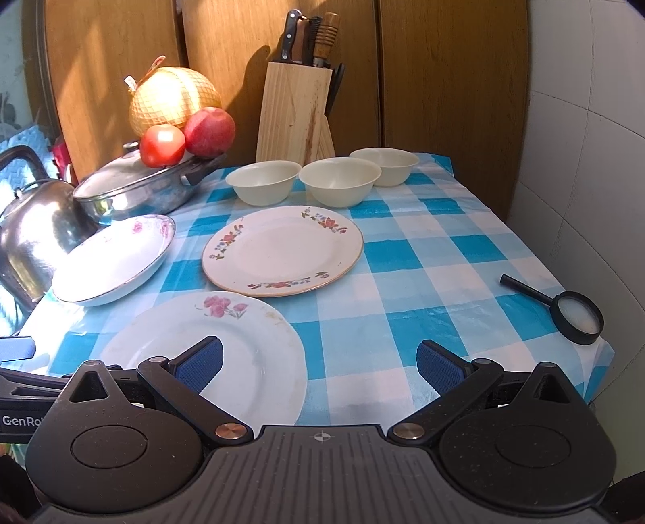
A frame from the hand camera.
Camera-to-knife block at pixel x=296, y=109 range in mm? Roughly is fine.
465
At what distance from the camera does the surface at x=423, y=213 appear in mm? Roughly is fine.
392
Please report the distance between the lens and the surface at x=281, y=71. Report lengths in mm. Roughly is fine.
421
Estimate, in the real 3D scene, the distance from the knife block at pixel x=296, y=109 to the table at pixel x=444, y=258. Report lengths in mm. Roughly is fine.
355
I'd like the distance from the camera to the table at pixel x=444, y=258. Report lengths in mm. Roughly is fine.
308
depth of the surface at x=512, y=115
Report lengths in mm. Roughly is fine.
532
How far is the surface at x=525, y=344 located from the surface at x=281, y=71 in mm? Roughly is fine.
510
